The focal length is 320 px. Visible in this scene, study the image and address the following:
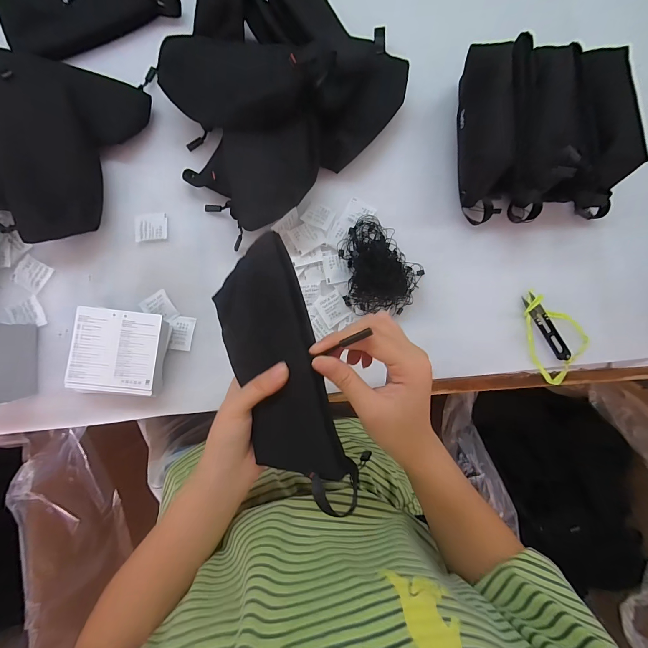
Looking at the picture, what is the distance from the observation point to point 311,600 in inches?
8.68

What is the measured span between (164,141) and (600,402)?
88.6 centimetres

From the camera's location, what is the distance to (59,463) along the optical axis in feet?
1.83

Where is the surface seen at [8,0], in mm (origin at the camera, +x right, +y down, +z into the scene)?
(-392, -401, 392)

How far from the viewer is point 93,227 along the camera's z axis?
40.6 centimetres

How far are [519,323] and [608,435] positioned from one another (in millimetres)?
674

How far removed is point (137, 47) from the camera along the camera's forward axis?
43.4 cm

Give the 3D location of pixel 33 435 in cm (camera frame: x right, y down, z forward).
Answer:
(-50.0, 19.2, 53.2)

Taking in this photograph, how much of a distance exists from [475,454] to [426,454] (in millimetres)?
352

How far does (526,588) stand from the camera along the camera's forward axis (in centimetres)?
25.3

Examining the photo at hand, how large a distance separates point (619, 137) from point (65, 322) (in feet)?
2.39

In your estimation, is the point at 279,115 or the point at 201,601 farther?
the point at 279,115

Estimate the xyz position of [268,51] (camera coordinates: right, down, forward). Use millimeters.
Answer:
(-65, -312, 368)

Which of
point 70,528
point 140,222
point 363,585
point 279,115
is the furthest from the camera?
point 70,528

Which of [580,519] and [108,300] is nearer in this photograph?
[108,300]

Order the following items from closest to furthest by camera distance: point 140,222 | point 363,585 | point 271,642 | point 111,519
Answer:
point 271,642 → point 363,585 → point 140,222 → point 111,519

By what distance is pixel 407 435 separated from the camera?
0.24 metres

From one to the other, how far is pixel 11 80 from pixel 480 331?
25.45 inches

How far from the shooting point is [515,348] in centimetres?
44.7

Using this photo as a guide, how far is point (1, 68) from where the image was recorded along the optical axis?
13.88 inches

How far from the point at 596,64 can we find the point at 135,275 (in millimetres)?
641

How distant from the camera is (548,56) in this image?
0.40 meters

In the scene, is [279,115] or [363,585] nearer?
[363,585]
